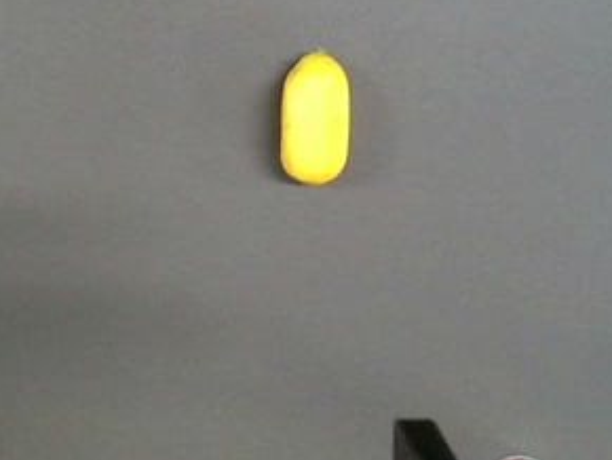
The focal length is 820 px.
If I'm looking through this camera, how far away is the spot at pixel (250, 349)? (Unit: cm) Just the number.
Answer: 61.1
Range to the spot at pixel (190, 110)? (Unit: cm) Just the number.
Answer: 55.9
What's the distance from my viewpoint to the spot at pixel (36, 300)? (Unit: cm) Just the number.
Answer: 57.8
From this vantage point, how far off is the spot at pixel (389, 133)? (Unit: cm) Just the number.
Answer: 58.3
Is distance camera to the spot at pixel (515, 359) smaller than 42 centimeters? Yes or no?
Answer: no
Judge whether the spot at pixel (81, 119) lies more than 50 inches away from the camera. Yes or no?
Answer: no
